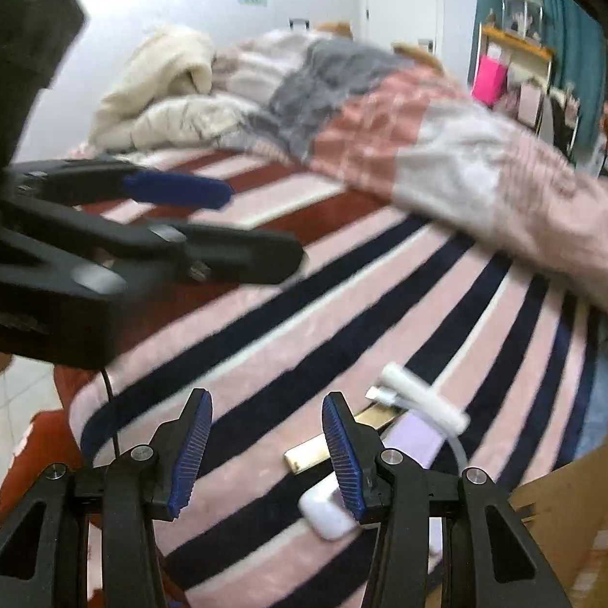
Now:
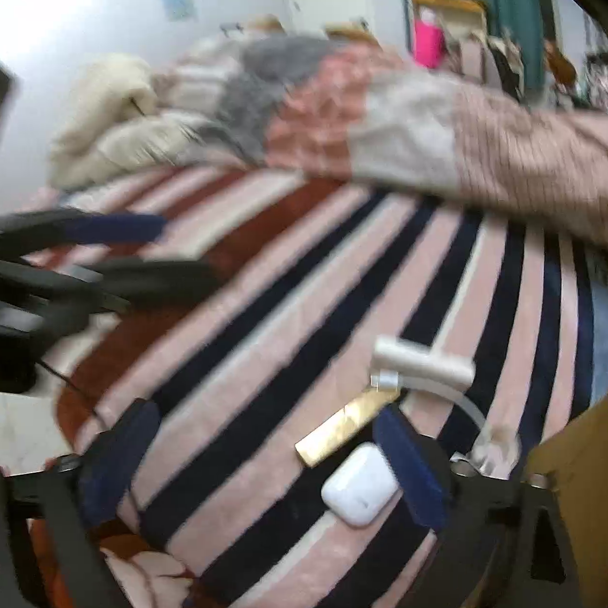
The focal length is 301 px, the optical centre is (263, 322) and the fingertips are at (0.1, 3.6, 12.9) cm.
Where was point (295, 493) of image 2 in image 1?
[275, 496]
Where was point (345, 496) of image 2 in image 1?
[321, 508]
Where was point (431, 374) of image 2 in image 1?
[428, 409]
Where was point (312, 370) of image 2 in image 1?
[316, 383]
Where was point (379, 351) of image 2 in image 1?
[383, 376]
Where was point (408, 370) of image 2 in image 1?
[407, 399]
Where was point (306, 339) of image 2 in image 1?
[316, 348]
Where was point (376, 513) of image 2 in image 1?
[347, 530]
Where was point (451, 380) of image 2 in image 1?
[445, 419]
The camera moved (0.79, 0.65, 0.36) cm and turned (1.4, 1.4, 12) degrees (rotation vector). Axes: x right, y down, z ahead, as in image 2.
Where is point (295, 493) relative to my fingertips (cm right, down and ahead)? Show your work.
Same point in image 1: (275, 496)
Lens distortion: too large to triangulate
Depth by eye ≈ 17.8 cm
Right of the camera ≈ 2.2 cm
Down from the camera ≈ 11.5 cm
From the fingertips = (right, down, depth) - fingertips = (2.2, 11.5, 17.8) - (0.1, 3.6, 12.9) = (2.1, 7.9, 4.9) cm
Between the fingers? no
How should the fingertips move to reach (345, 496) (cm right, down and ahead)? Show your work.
Same point in image 1: (321, 508)
Lens distortion: too large to triangulate
Depth by eye ≈ 16.1 cm
Right of the camera ≈ 5.1 cm
Down from the camera ≈ 10.9 cm
From the fingertips = (right, down, depth) - fingertips = (5.1, 10.9, 16.1) - (0.1, 3.6, 12.9) = (5.0, 7.3, 3.2) cm
Between the fingers? no
